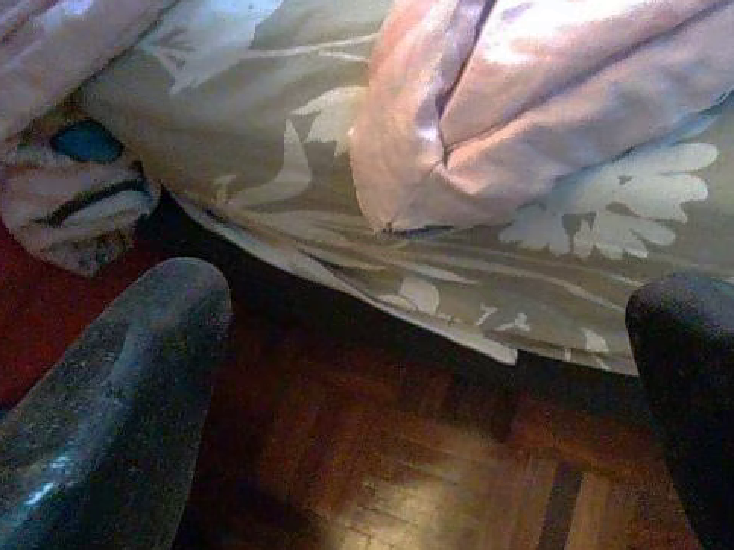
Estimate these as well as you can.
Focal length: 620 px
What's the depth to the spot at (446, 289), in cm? 39.9 centimeters.
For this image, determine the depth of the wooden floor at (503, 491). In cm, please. 59.5 centimeters.
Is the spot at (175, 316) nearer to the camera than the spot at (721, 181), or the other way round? The spot at (175, 316).
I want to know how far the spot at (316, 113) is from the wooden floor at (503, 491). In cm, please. 44.0 centimeters.
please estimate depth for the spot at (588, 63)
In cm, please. 21.4 centimeters.
